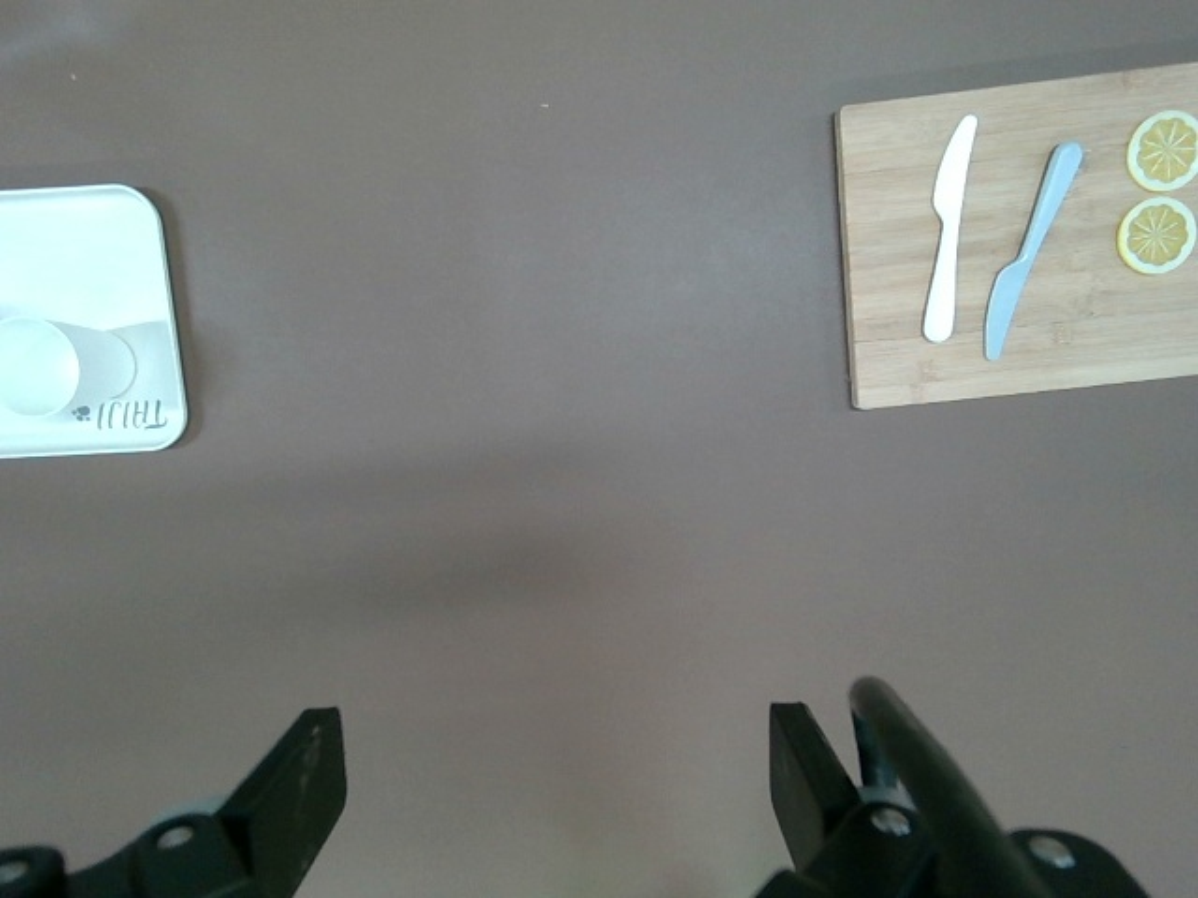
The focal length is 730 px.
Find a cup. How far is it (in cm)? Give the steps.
Position in the image: (47, 362)
Endpoints: (68, 324), (68, 406)
Size in the image = 406 - 324 = 82 px
Actual size ~ 6.2 cm
Depth = focal length * actual size / size in the image = 730 * 6.2 / 82 = 55.2 cm
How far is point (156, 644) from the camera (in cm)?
65.2
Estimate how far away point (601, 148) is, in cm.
58.3
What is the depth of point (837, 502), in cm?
62.0
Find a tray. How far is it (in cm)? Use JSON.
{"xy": [113, 246], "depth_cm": 59.9}
